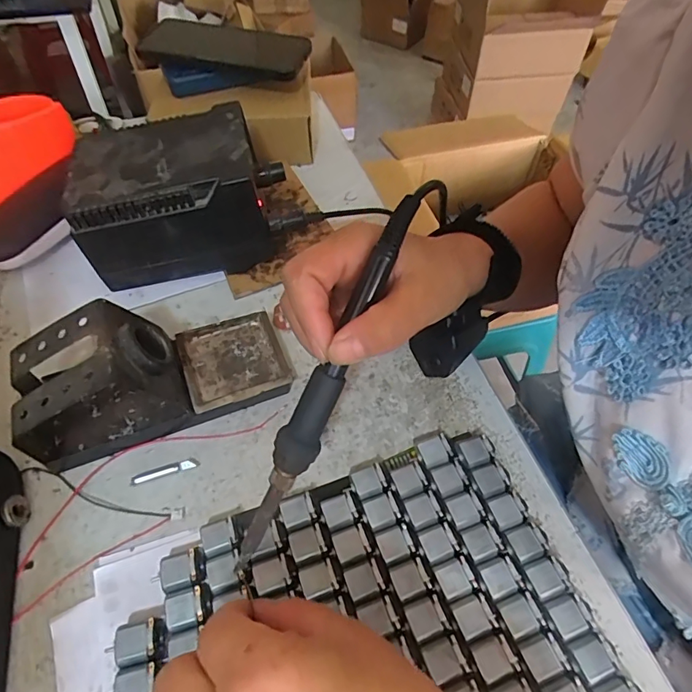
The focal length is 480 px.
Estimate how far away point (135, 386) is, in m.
0.28
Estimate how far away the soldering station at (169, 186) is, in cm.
40.1
